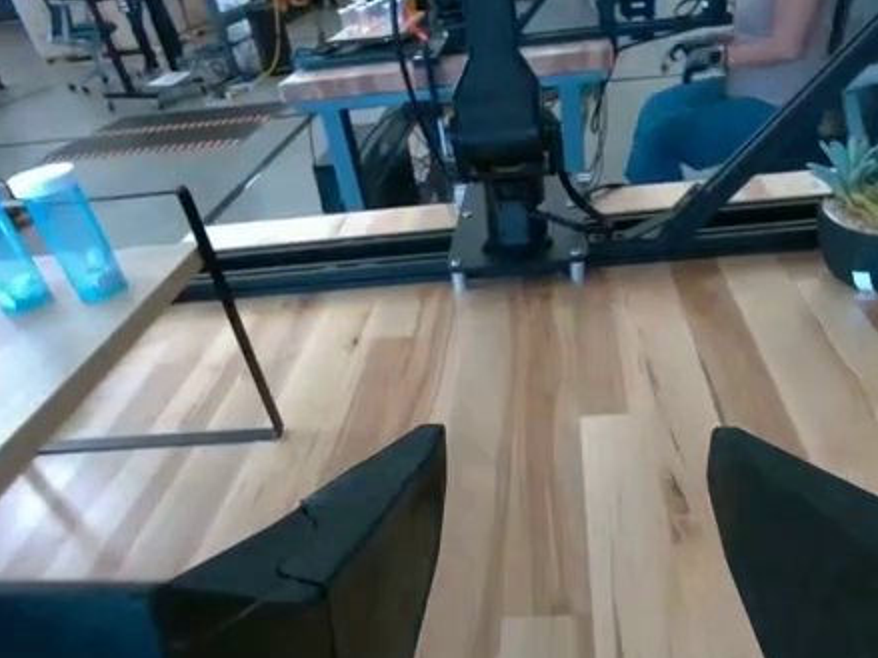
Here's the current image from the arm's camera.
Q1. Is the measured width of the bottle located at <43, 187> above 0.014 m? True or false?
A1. True.

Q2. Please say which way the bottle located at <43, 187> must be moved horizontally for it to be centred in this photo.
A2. Right.

